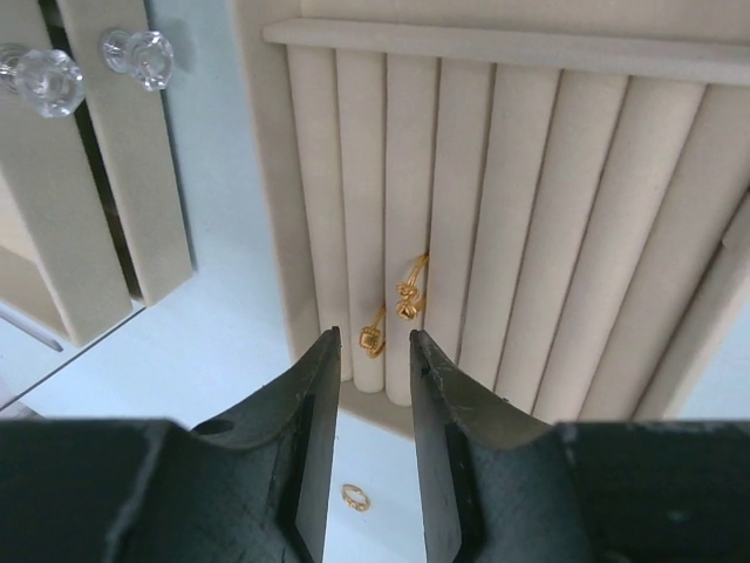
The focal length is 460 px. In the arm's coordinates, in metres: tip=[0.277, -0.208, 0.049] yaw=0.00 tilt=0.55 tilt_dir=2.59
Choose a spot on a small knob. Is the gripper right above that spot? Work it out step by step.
Small knob: at (142, 55)
Spot straight below the gripper: (404, 300)
Error right in the picture ≈ -0.091 m
Error up in the picture ≈ 0.077 m
Picture right, in the arm's axes = (cos(yaw), sin(yaw)) = (cos(0.00), sin(0.00)) = (1.000, 0.000)
Picture up, in the arm's axes = (-sin(yaw), cos(yaw)) = (0.000, 1.000)
Move = error right × picture right + error up × picture up = -0.091 × (1.000, 0.000) + 0.077 × (0.000, 1.000) = (-0.091, 0.077) m
New position = tip + move = (0.277, -0.208) + (-0.091, 0.077) = (0.186, -0.131) m
Distance to move = √((-0.091)² + 0.077²) = 0.119 m
Lined up (within 0.02 m)? 0.119 ≥ 0.02, so no
